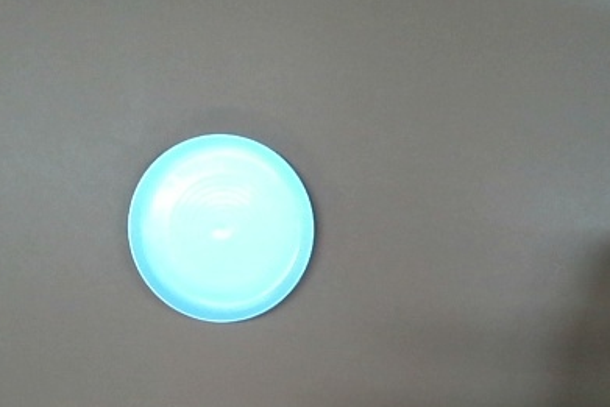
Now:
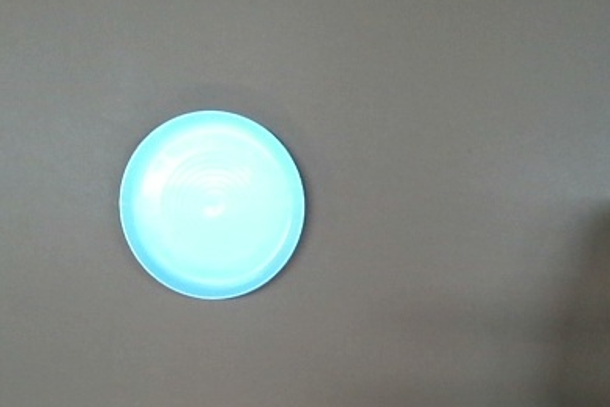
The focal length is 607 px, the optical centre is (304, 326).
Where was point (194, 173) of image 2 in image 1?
[203, 196]
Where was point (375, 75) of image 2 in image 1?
[386, 103]
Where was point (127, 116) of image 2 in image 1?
[138, 137]
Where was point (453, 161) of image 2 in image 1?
[462, 189]
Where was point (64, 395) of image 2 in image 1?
out of view
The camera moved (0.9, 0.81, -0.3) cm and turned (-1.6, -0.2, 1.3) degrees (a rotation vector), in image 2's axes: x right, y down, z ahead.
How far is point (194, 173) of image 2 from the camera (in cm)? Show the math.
In image 1: (203, 196)
Lens distortion: small
Without the rotation = (203, 196) rotated by (1.6, 0.2, -1.3) degrees = (201, 181)
Shift in y = 181 - 173 = 8 px, too small to triangulate
Estimated depth ≈ 60.5 cm
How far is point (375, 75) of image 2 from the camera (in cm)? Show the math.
In image 1: (386, 103)
Lens distortion: small
Without the rotation = (386, 103) rotated by (1.6, 0.2, -1.3) degrees = (384, 82)
Shift in x = 384 - 375 = 9 px, too small to triangulate
Estimated depth ≈ 59.9 cm
